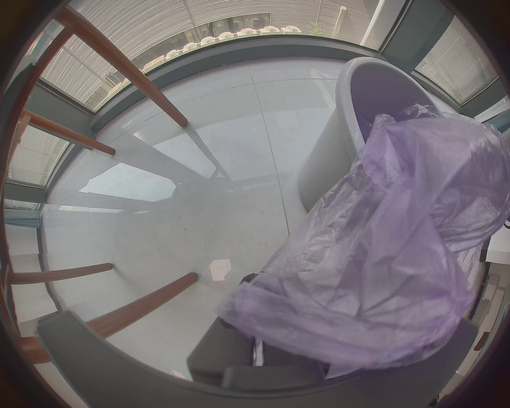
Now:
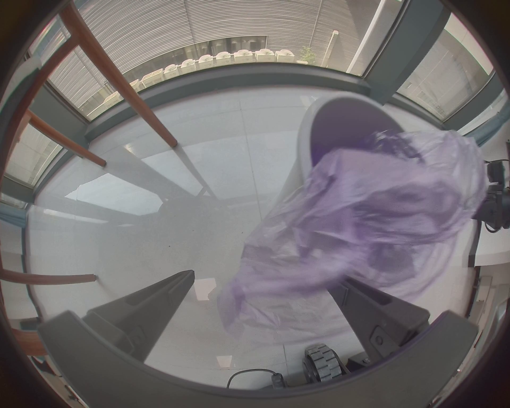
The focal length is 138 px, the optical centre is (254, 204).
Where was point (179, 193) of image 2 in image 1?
[192, 174]
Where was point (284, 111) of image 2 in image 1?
[300, 83]
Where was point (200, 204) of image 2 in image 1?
[215, 185]
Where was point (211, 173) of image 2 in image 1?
[226, 151]
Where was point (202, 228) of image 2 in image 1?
[218, 210]
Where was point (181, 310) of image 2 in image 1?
[200, 295]
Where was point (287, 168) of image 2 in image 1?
[307, 143]
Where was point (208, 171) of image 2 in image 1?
[222, 149]
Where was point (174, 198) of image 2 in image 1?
[188, 180]
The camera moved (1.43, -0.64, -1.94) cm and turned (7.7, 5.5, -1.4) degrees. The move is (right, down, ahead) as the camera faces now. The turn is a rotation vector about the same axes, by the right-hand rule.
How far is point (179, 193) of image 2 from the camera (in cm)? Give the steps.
In image 1: (192, 174)
Lens distortion: too large to triangulate
Estimated depth ≈ 33.0 cm
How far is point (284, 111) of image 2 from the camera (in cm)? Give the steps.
In image 1: (300, 83)
Lens distortion: too large to triangulate
Estimated depth ≈ 39.2 cm
